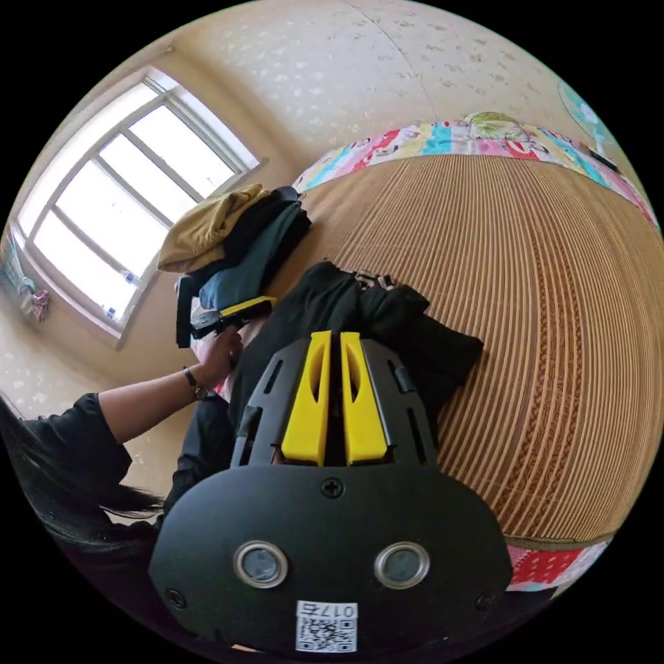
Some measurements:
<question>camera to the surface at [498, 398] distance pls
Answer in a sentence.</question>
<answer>The distance between the lens and the surface at [498, 398] is 16.9 centimetres.</answer>
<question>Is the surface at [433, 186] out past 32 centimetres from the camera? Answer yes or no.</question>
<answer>Yes.</answer>
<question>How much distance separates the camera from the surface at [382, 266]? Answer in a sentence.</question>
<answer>The surface at [382, 266] sits 36.3 centimetres from the camera.</answer>
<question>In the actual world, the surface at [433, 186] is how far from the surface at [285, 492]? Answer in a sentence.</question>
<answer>In the real scene, the surface at [433, 186] and the surface at [285, 492] are separated by 67.3 centimetres, point to point.</answer>
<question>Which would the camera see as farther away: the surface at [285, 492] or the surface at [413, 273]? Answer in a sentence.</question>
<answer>Between the surface at [285, 492] and the surface at [413, 273], the greater distance from the camera belongs to the surface at [413, 273].</answer>
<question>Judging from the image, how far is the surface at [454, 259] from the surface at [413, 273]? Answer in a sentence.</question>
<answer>The real-world distance between the surface at [454, 259] and the surface at [413, 273] is approximately 8.1 centimetres.</answer>
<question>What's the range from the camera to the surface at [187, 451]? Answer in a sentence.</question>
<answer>The estimated depth of the surface at [187, 451] from the camera is 39.8 centimetres.</answer>
